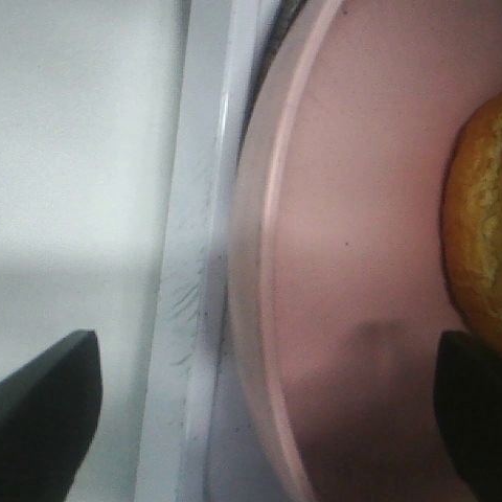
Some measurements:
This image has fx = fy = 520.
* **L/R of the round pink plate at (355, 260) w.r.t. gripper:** Right.
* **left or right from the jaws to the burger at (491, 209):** Right.
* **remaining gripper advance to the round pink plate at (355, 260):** 49 mm.
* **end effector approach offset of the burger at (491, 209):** 63 mm.
